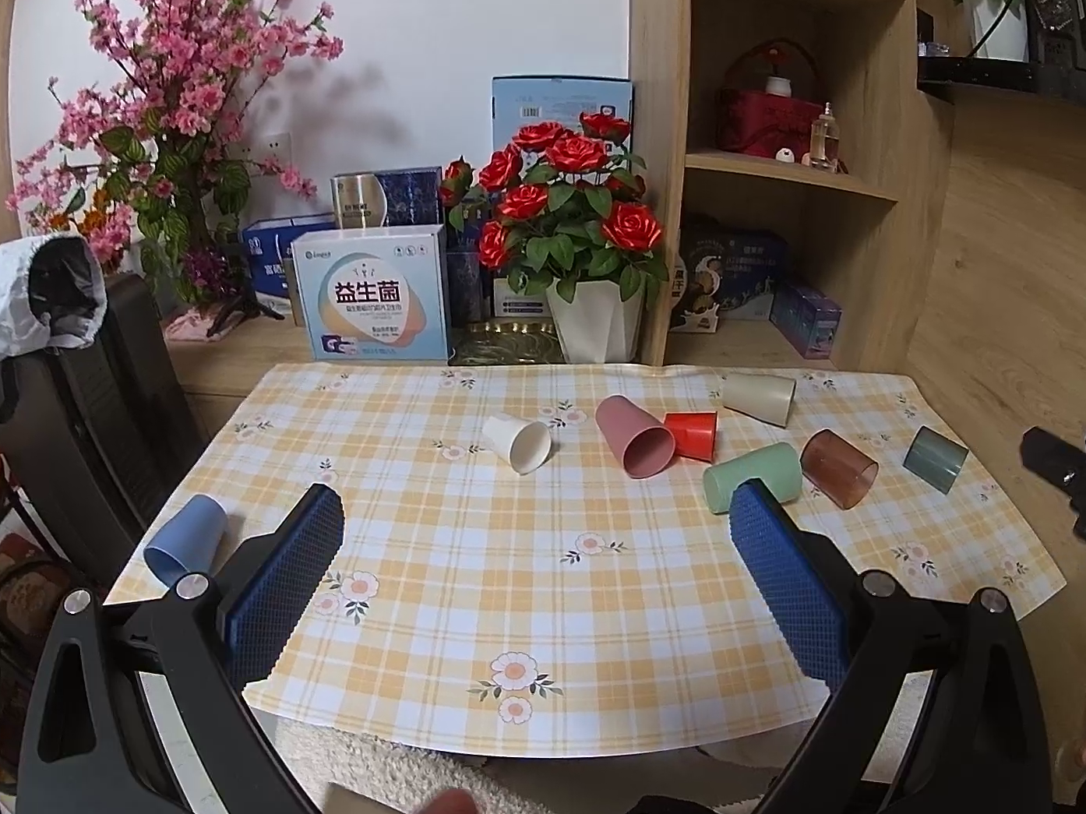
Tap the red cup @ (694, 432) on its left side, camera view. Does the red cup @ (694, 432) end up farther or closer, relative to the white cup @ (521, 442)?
Farther.
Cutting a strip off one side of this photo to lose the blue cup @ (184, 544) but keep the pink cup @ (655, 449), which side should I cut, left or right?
Left.
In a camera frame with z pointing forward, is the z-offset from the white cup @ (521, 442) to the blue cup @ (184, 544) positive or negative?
Negative.
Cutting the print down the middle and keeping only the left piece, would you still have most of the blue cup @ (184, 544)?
Yes.
